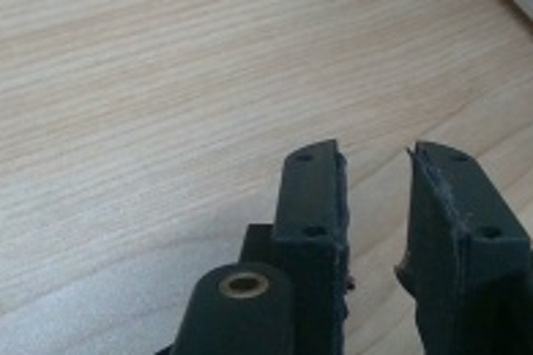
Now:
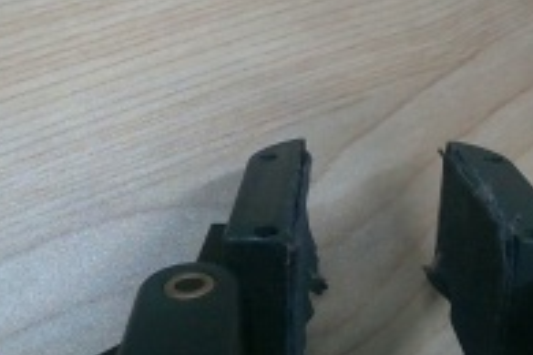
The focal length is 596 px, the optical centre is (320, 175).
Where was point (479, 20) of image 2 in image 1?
[466, 79]
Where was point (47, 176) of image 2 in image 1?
[106, 212]
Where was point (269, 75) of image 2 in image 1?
[287, 128]
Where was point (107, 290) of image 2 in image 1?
[156, 306]
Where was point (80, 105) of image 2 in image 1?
[132, 154]
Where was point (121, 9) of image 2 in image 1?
[165, 74]
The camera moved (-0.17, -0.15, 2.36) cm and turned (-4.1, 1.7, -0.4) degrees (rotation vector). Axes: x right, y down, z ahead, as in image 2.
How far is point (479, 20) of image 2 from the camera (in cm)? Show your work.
Match in image 1: (466, 79)
Lens distortion: small
Corrected for the turn = (466, 79) rotated by (4.1, -1.7, 0.4) degrees = (450, 36)
Shift in x = 450 - 479 = -29 px
Pixels from centre = 450 - 320 = 130 px
Depth = (focal length * move right - pixels from centre * move ahead) / shift = (596 * (-0.17) - 130 * 2.36) / (-29) = (-101.32 - 306.8) / (-29) = -408.12 / (-29) = 14.1 cm
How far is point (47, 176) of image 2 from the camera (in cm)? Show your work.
Match in image 1: (106, 212)
Lens distortion: small
Corrected for the turn = (106, 212) rotated by (4.1, -1.7, 0.4) degrees = (86, 168)
Shift in x = 86 - 47 = 39 px
Pixels from centre = 86 - 320 = -234 px
Depth = (focal length * move right - pixels from centre * move ahead) / shift = (596 * (-0.17) - (-234) * 2.36) / 39 = (-101.32 - (-552.24)) / 39 = 450.92 / 39 = 11.6 cm
